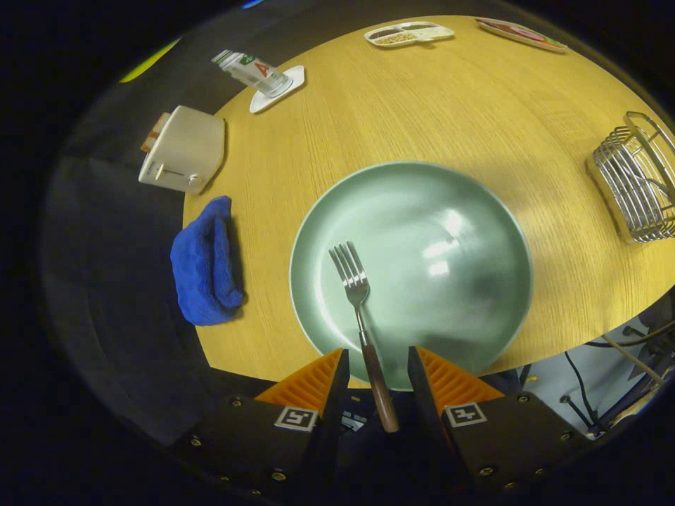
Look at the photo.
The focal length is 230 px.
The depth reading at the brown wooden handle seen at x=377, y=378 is 13.7 centimetres.
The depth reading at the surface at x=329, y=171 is 24.7 centimetres.
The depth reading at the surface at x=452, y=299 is 16.0 centimetres.
